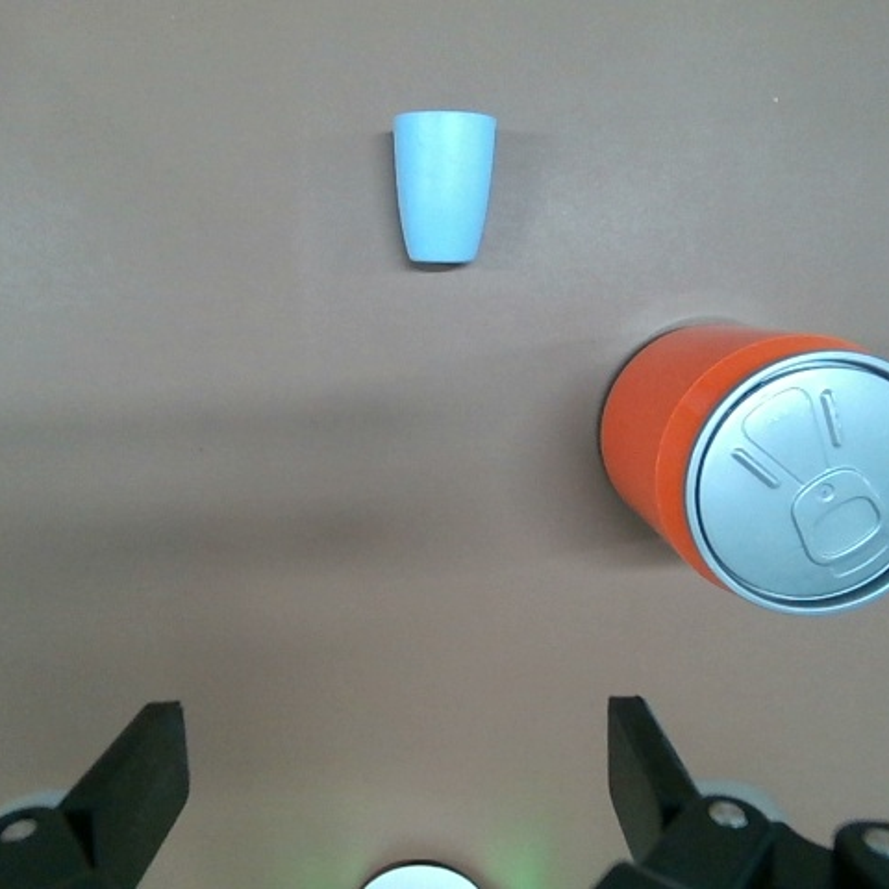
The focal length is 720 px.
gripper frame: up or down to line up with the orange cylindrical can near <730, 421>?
up
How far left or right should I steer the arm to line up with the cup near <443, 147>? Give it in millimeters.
right 13 mm
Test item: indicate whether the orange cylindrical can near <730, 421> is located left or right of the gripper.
right
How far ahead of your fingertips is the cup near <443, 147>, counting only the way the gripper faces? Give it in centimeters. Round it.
38 cm
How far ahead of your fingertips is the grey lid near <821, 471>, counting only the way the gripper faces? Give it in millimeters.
265 mm
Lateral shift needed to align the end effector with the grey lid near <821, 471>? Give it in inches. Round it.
right 9 in
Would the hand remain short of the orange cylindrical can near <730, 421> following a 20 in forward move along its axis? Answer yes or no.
no
